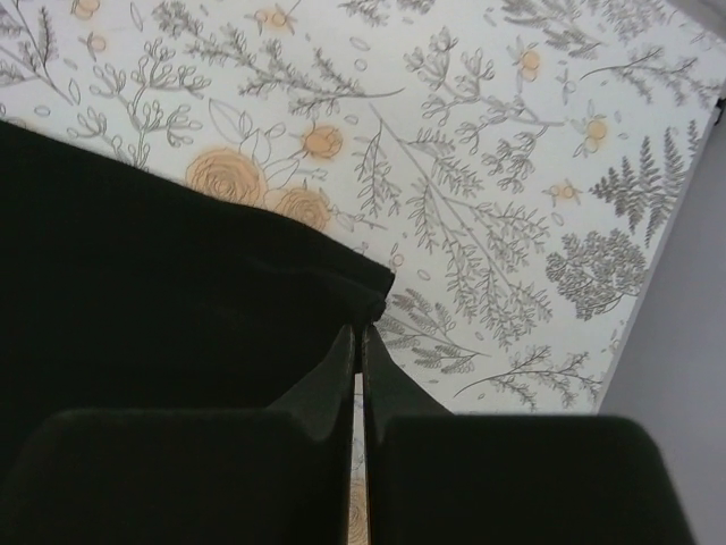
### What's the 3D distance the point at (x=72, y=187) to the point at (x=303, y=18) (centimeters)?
I get 14.4 centimetres.

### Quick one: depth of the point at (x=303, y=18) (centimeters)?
The camera is 23.3 centimetres from the point at (x=303, y=18).

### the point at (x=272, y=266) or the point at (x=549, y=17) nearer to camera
The point at (x=272, y=266), it seems.

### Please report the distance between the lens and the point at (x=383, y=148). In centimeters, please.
It's about 24.1 centimetres away.

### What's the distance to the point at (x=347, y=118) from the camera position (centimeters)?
It's about 23.7 centimetres away.

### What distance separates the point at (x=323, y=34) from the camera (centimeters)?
23.5 centimetres or so.

